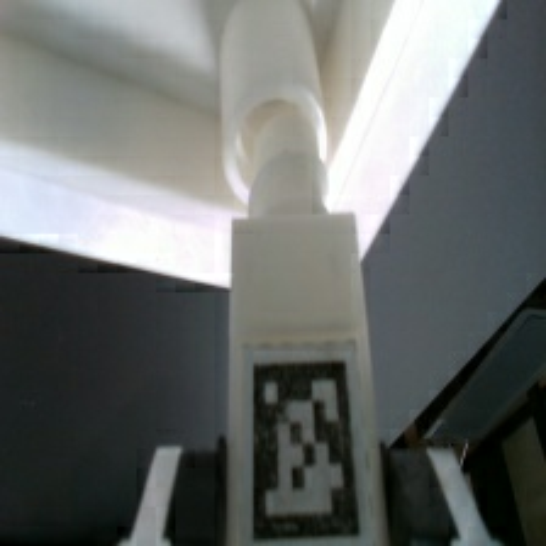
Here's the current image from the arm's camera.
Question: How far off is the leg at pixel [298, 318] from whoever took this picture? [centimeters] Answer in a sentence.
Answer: From the lens, the leg at pixel [298, 318] is about 7.8 centimeters away.

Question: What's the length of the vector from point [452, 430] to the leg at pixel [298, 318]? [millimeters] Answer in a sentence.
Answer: Point [452, 430] and the leg at pixel [298, 318] sit about 1142 millimeters from each other.

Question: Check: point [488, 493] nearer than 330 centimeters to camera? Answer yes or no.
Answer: yes

